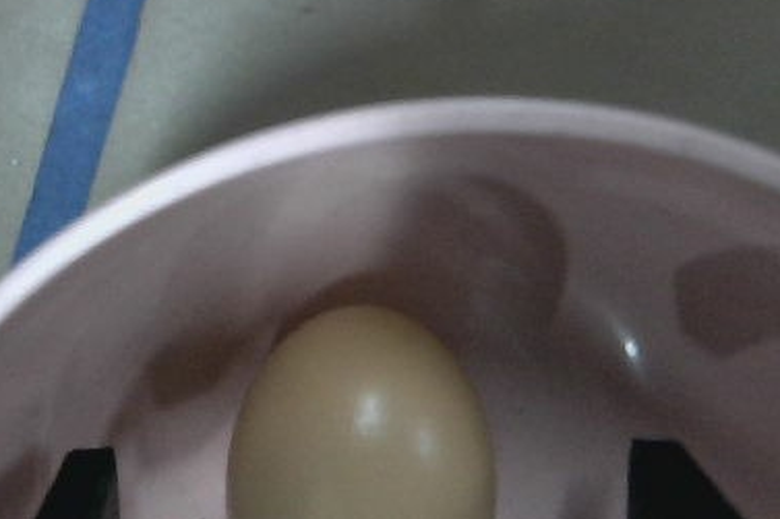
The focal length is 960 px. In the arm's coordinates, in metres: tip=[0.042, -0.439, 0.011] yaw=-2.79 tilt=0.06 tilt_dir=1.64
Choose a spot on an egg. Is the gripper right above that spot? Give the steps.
Egg: at (363, 470)
Spot straight below the gripper: (367, 481)
Offset right in the image ≈ -0.002 m
Offset up in the image ≈ 0.011 m
Image right, in the arm's axes = (cos(yaw), sin(yaw)) = (cos(-2.79), sin(-2.79)) = (-0.939, -0.344)
Image up, in the arm's axes = (-sin(yaw), cos(yaw)) = (0.344, -0.939)
Move = offset right × image right + offset up × image up = -0.002 × (-0.939, -0.344) + 0.011 × (0.344, -0.939) = (0.006, -0.010) m
Goal = tip + move = (0.042, -0.439) + (0.006, -0.010) = (0.048, -0.449) m
Distance to move = √(0.006² + (-0.010)²) = 0.012 m
Lined up (within 0.02 m)? 0.012 < 0.02, so yes
